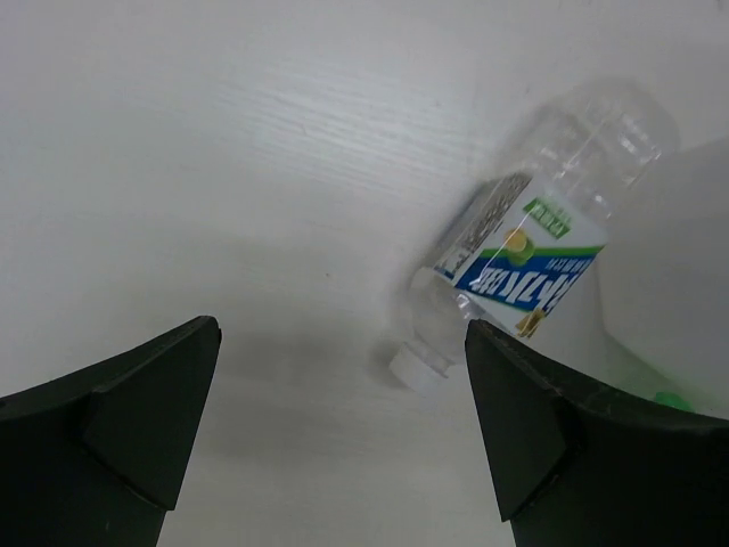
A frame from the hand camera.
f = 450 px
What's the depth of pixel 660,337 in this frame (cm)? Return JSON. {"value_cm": 25.0}
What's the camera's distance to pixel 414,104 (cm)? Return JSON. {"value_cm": 26.9}
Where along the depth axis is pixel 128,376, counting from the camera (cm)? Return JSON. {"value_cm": 9.3}
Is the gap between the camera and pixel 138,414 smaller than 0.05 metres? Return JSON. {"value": false}
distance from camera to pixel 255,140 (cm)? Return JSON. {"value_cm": 26.2}
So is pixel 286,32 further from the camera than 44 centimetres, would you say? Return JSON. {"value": false}
